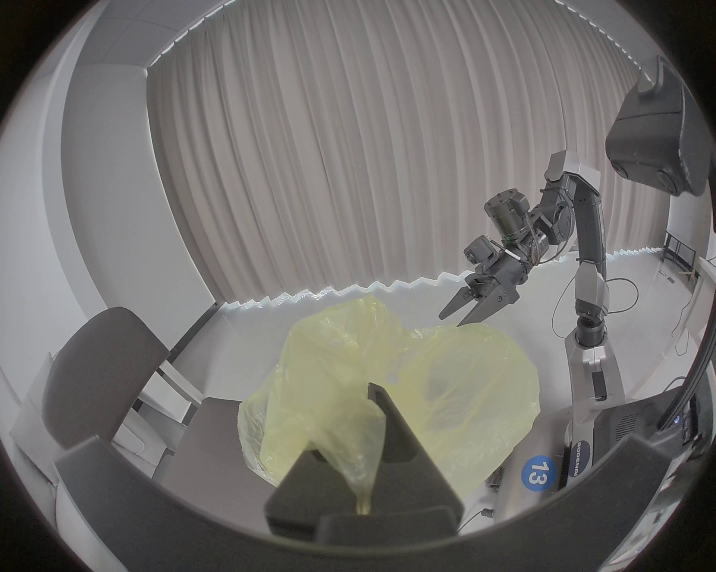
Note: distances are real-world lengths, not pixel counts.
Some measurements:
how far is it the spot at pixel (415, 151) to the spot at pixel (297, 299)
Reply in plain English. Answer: They're about 1.48 m apart.
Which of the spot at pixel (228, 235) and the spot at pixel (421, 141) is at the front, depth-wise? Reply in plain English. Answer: The spot at pixel (421, 141), I think.
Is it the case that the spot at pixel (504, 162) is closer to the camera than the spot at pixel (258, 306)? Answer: yes
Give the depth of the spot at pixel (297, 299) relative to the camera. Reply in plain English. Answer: Maybe 1.70 m.
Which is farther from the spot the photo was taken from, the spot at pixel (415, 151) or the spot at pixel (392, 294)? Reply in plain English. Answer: That's the spot at pixel (392, 294).
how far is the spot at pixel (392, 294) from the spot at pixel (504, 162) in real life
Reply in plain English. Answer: Around 1.26 m, point to point.
